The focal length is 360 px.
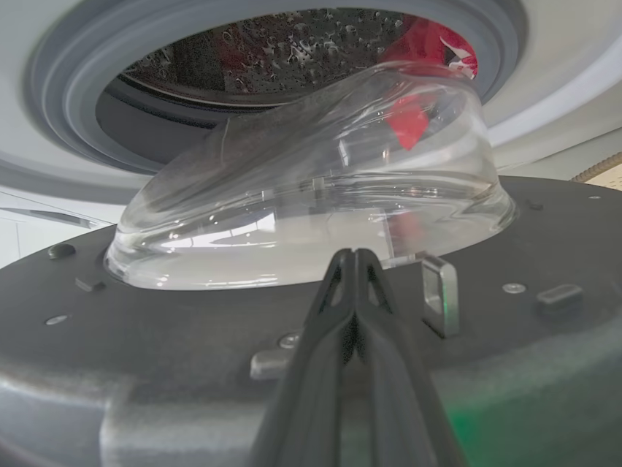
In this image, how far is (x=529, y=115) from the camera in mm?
305

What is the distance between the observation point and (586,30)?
187 mm

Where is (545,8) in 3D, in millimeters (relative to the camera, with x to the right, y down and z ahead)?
(117, -113, 173)

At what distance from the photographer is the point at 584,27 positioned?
18.5 centimetres

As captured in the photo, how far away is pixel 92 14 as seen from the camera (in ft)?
0.527

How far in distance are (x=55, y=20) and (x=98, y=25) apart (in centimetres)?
1.6

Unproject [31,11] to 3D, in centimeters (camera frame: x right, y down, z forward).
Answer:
(-11.4, -9.1, 15.5)

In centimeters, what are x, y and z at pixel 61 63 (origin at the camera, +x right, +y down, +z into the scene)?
(-11.8, -8.1, 18.0)

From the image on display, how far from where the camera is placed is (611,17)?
173mm

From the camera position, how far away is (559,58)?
0.217 metres

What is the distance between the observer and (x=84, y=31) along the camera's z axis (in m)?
0.168

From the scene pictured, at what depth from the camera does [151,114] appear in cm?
32.7

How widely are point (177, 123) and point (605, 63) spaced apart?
0.336 metres

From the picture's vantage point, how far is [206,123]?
1.177ft
